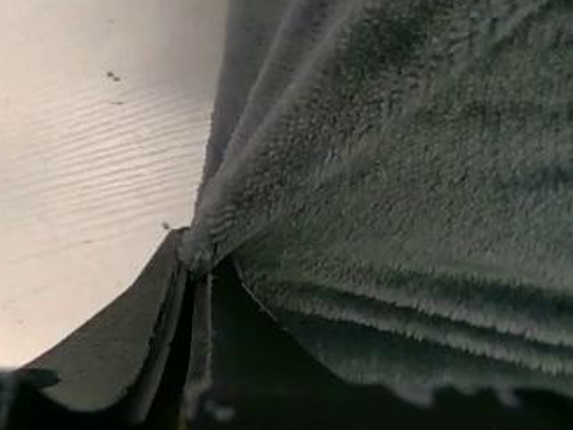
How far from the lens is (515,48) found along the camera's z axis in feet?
0.64

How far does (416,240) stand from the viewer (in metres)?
0.21

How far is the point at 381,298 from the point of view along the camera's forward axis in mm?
212

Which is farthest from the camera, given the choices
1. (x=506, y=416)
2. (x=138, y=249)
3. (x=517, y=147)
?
(x=138, y=249)

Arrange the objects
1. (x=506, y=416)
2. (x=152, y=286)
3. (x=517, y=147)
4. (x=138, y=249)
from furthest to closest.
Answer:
(x=138, y=249), (x=517, y=147), (x=152, y=286), (x=506, y=416)

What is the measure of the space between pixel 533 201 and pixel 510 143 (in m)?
0.02

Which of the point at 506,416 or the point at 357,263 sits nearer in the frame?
the point at 506,416

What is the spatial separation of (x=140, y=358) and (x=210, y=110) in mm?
190

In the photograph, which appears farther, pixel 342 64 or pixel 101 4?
pixel 101 4

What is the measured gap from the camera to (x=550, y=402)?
0.04 meters

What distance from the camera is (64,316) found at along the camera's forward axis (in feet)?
0.96

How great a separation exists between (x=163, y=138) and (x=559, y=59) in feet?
0.46

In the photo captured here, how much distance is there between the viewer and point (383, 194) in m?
0.20

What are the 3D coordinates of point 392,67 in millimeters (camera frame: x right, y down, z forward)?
(23, -31, 150)

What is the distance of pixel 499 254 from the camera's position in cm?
21.3

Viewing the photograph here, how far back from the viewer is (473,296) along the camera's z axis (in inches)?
8.61

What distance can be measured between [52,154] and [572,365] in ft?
0.64

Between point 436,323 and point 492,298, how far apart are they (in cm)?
1.9

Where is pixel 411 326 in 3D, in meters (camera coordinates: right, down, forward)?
(0.037, 0.033, 0.217)

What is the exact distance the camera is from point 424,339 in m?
0.22

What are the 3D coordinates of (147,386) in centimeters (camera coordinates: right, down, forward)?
(-1.5, 1.8, 7.5)

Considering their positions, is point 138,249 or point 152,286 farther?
point 138,249

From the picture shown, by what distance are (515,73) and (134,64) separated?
0.429 ft
